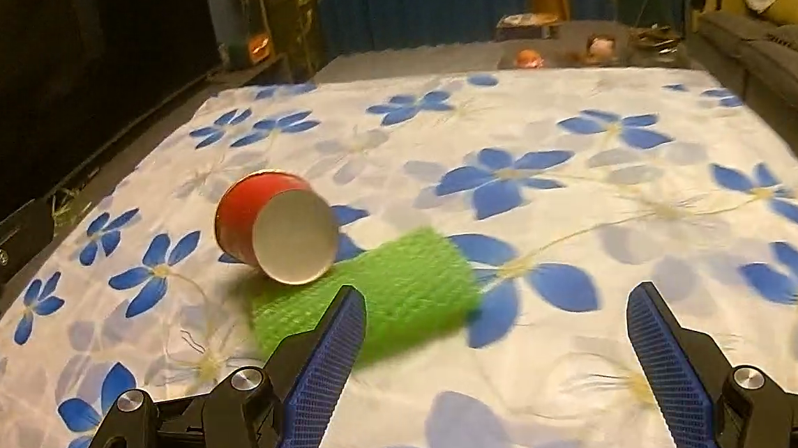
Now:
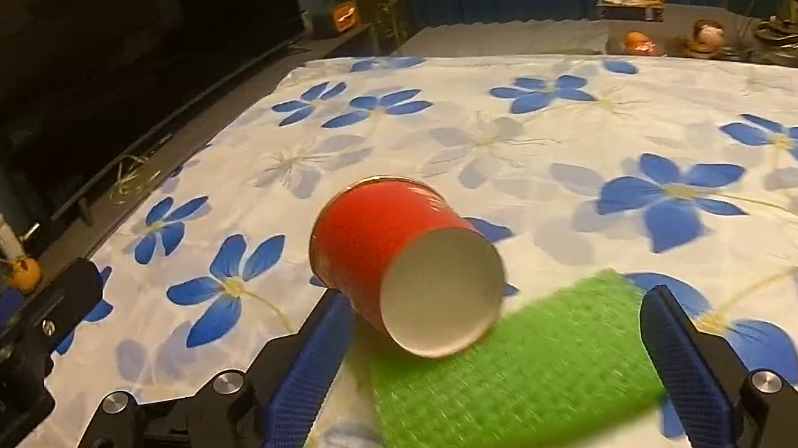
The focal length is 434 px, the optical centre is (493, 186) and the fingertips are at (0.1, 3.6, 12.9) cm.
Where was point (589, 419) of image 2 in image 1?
[404, 327]
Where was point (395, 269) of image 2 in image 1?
[260, 222]
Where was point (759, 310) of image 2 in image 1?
[562, 256]
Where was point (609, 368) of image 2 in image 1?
[414, 289]
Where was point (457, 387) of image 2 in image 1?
[307, 303]
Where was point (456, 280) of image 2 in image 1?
[304, 230]
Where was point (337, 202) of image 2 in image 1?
[229, 192]
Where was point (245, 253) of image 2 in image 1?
[169, 246]
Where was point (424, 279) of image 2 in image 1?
[281, 229]
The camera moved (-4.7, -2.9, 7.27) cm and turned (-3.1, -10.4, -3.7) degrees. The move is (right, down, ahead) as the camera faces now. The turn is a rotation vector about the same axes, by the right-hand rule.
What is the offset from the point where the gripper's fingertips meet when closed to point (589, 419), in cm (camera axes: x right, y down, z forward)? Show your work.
In image 1: (404, 327)
Lens distortion: too large to triangulate
Estimated depth: about 13.9 cm
Right of the camera: about 3.5 cm
Down from the camera: about 8.5 cm
From the fingertips = (right, down, depth) - fingertips = (3.5, 8.5, 13.9) - (0.1, 3.6, 12.9) = (3.4, 4.9, 1.0) cm
Would closing now pinch that exact spot? no
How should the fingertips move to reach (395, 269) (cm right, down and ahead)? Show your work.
In image 1: (260, 222)
Lens distortion: significant, but it mostly cancels in the depth
Corrected for the turn = (260, 222) rotated by (3.1, 10.4, 3.7) degrees = (353, 185)
Disparity in y = 185 - 269 = -84 px
Pixels from centre = 185 - 186 = -1 px
Depth = (focal length * move down - pixels from centre * move ahead) / disparity = (434 * (-2.9) - (-1) * 7.27) / (-84) = (-1258.6 - (-7.27)) / (-84) = -1251.33 / (-84) = 14.9 cm
Right of the camera = (x - centre x) * depth / focal length = (395 - 493) * 14.9 / 434 = -3.4 cm
Down from the camera = (y - centre y) * depth / focal length = (269 - 186) * 14.9 / 434 = 2.8 cm
From the fingertips = (right, down, depth) - fingertips = (-3.4, 2.8, 14.9) - (0.1, 3.6, 12.9) = (-3.5, -0.8, 2.0) cm
Would closing now pinch that exact spot? no
